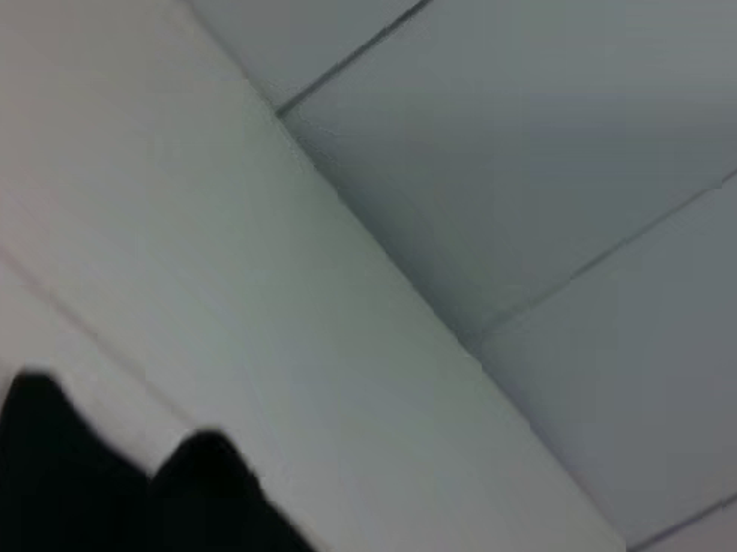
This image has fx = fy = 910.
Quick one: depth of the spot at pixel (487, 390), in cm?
101.5
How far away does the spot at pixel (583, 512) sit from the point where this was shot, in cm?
108.4
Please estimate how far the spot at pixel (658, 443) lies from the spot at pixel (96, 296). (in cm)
91.8
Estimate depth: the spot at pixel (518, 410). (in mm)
1120
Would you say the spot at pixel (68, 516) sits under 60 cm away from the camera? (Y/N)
Y
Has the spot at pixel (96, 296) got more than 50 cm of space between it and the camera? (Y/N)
N
